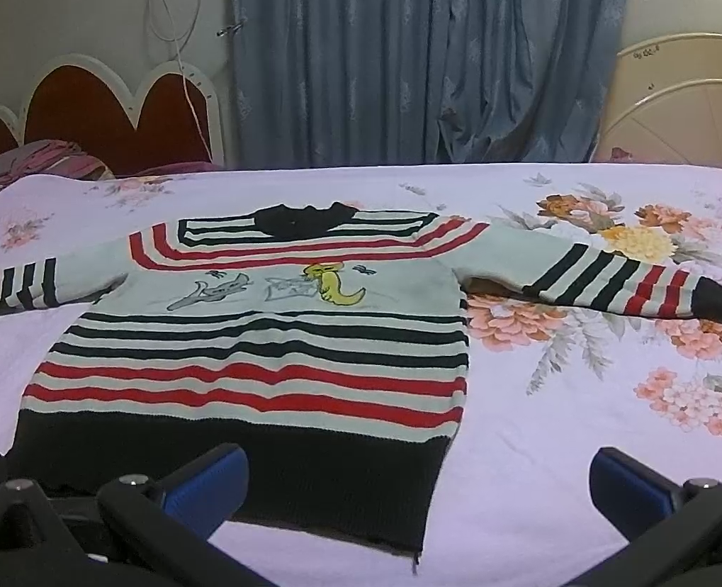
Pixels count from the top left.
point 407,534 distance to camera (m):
0.31
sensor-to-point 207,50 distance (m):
1.95
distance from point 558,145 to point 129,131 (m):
1.77
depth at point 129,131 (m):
2.07
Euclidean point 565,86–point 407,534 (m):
1.84
